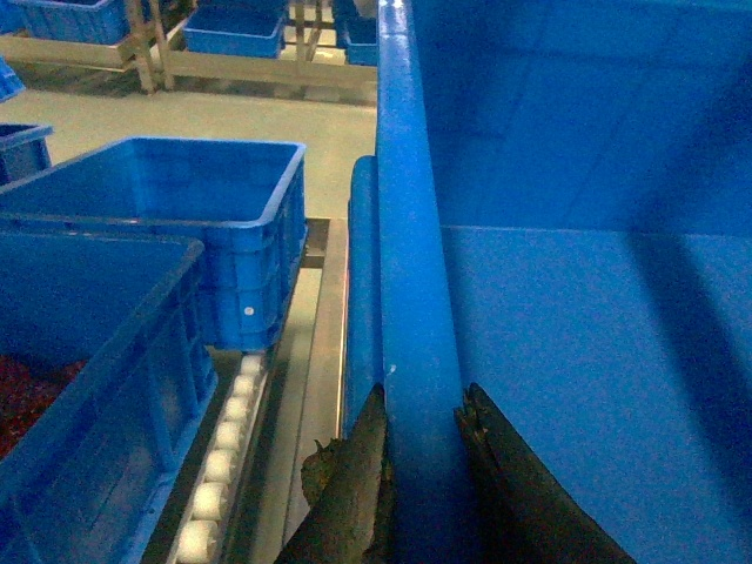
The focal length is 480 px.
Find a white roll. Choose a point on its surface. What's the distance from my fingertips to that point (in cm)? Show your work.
Where the fingertips would meet: pixel (427, 398), depth ≈ 10.0 cm
White roll: pixel (196, 545), depth ≈ 35.8 cm
Ahead = object depth − fingertip depth = 35.8 − 10.0 = 25.8 cm
Right of the fingertips ≈ -15.4 cm
Down from the fingertips ≈ 17.2 cm
Total distance = √(ahead² + right² + down²) = √(25.8² + (-15.4)² + 17.2²) = 34.6 cm
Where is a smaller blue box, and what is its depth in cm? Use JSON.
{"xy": [25, 155], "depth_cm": 76.4}
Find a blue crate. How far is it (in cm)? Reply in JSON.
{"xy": [87, 481], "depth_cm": 27.2}
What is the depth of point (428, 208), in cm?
12.0
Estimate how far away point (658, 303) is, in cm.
31.1
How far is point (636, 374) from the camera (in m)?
0.280
